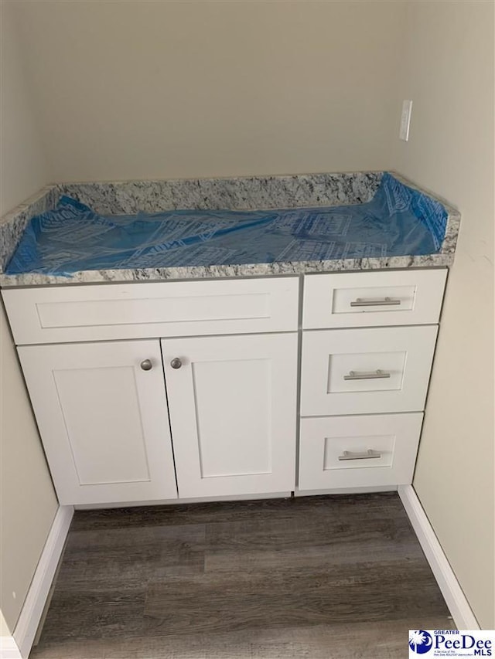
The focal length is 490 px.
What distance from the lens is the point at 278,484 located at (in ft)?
5.35

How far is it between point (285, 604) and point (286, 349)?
2.35 ft

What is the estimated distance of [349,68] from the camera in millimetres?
1648

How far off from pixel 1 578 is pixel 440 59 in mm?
1715

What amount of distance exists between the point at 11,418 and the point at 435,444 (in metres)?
1.19

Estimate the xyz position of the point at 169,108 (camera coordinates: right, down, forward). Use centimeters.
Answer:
(-26, -75, 167)

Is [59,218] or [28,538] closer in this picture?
[28,538]

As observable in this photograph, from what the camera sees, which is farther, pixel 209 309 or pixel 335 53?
pixel 335 53

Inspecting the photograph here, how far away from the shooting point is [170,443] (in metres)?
1.53

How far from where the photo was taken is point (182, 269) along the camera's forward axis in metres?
1.28

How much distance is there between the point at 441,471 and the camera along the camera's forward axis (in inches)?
55.6

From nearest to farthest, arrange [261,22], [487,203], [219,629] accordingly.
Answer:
[487,203], [219,629], [261,22]

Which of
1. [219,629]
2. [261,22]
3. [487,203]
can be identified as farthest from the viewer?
[261,22]

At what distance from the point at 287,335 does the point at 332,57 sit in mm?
966

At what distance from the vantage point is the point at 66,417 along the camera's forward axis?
4.80ft

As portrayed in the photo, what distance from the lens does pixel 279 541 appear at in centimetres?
157

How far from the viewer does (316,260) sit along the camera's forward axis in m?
1.29

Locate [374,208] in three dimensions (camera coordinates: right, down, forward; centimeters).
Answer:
(43, -41, 168)

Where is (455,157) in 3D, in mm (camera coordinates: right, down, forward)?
(524, -436, 1245)

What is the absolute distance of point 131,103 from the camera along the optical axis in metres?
1.65

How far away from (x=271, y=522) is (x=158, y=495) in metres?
0.38

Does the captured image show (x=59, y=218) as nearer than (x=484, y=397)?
No

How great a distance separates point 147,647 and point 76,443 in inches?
23.3
